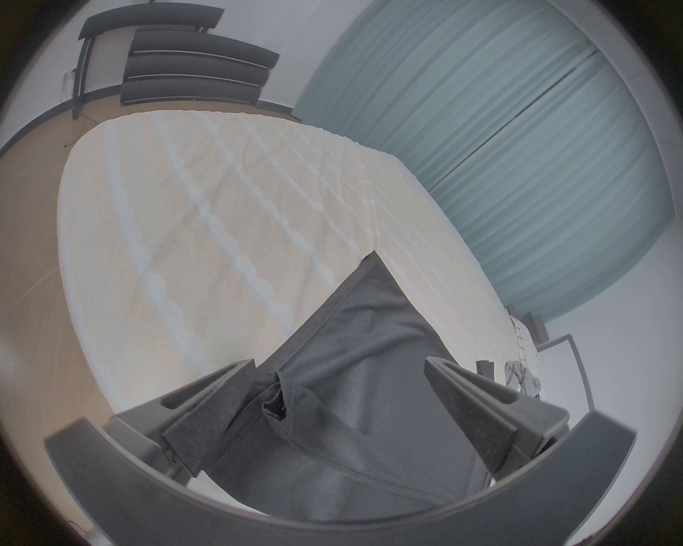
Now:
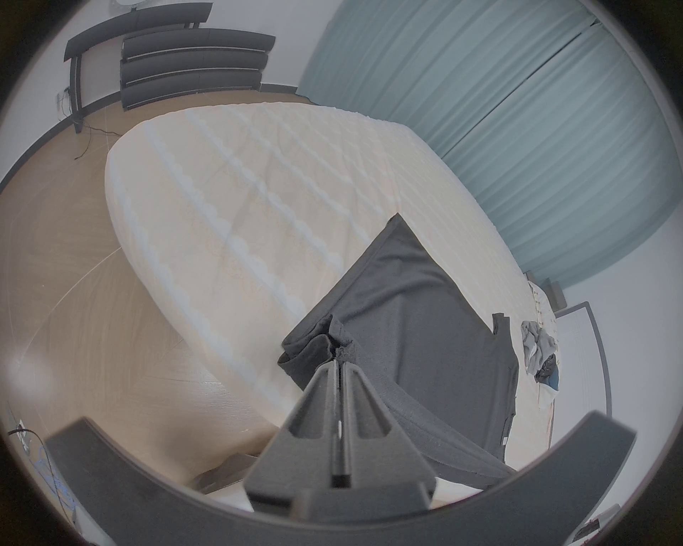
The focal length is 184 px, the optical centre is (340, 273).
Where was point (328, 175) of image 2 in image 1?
[295, 199]
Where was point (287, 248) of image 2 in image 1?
[217, 294]
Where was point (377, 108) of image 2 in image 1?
[369, 137]
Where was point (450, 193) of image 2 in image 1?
[435, 227]
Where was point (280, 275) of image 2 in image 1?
[201, 332]
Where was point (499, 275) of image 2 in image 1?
[483, 314]
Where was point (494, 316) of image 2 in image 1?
[478, 363]
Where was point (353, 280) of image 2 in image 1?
[304, 342]
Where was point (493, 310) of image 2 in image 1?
[477, 358]
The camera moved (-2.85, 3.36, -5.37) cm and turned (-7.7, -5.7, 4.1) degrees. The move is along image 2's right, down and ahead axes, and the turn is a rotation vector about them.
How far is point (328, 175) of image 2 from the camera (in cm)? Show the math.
Match in image 1: (295, 199)
Lens distortion: too large to triangulate
Depth by eye ≈ 30.1 cm
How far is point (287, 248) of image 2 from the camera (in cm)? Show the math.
Match in image 1: (217, 294)
Lens distortion: too large to triangulate
Depth by eye ≈ 20.1 cm
